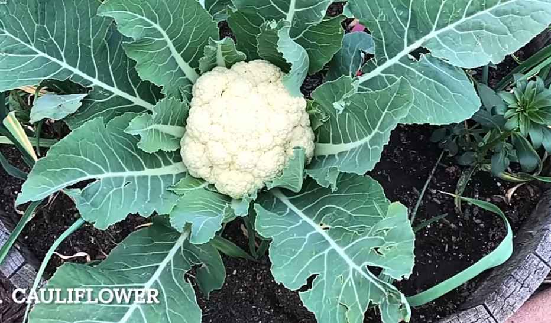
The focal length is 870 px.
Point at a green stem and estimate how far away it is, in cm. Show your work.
Location: (425, 188)
Endpoints: (409, 222), (443, 150)
Apparent size = √((443 - 409)² + (222 - 150)²) = 80 px
True size ≈ 10.0 cm
Depth = focal length × true size / apparent size = 870 × 10.0 / 80 = 108.8 cm
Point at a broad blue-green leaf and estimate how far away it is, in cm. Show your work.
Location: (107, 173)
Endpoints: (32, 169), (181, 177)
Apparent size = √((181 - 32)² + (177 - 169)²) = 149 px
True size ≈ 15.2 cm
Depth = focal length × true size / apparent size = 870 × 15.2 / 149 = 88.8 cm
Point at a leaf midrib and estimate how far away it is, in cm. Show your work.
Location: (114, 175)
Endpoints: (16, 201), (185, 165)
Apparent size = √((185 - 16)² + (201 - 165)²) = 173 px
True size ≈ 18.6 cm
Depth = focal length × true size / apparent size = 870 × 18.6 / 173 = 93.5 cm
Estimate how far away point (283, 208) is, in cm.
94.3
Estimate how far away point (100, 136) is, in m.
0.891
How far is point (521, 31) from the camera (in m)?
0.902
